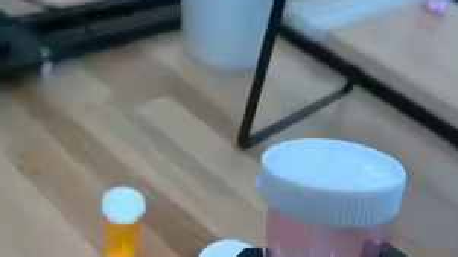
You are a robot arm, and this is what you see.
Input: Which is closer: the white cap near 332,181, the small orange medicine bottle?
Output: white cap
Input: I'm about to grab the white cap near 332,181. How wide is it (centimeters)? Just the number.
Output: 2.5
